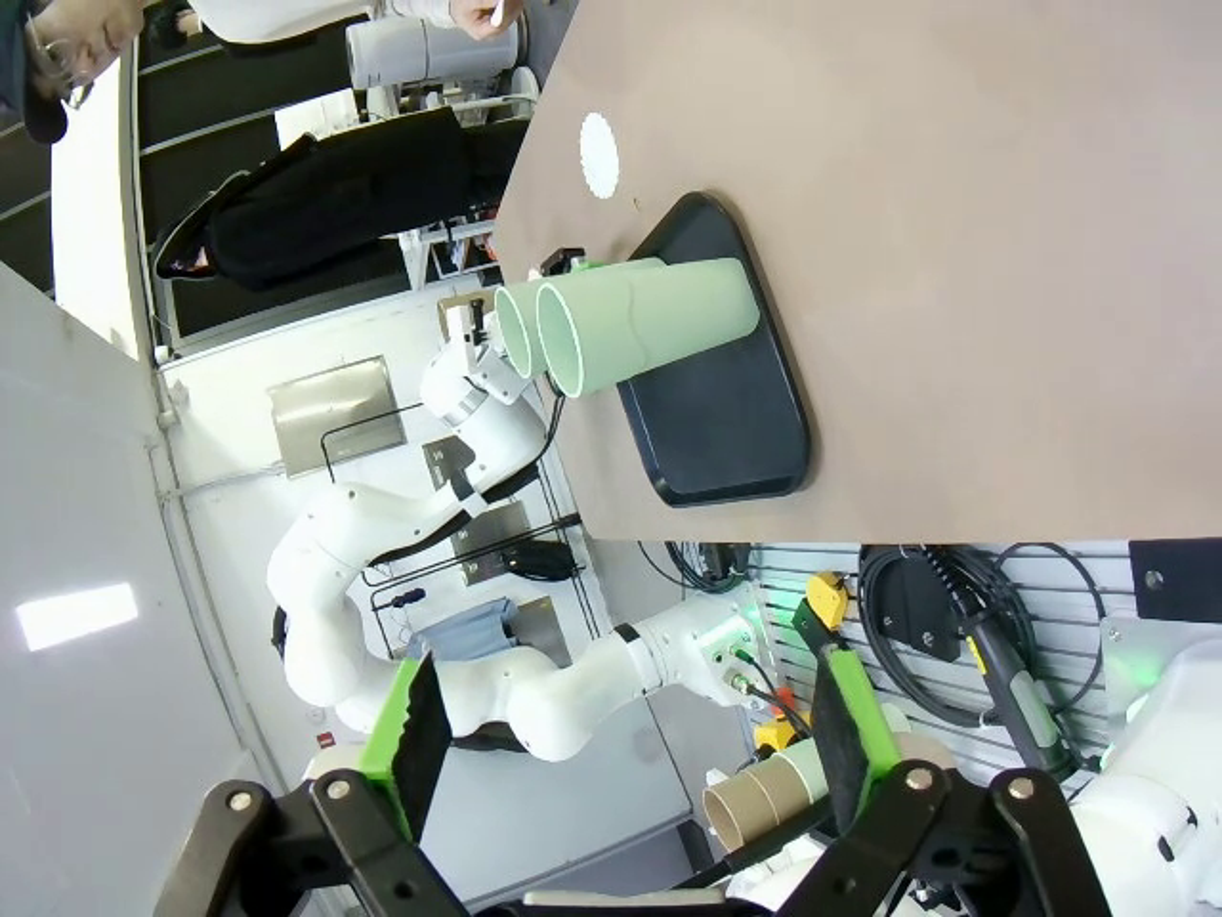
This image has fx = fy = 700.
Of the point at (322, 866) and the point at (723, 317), the point at (723, 317) is lower.
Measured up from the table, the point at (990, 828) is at 10 in.
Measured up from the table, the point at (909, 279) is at 0 in.
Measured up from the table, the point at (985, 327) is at 0 in.
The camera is 12 in above the table.
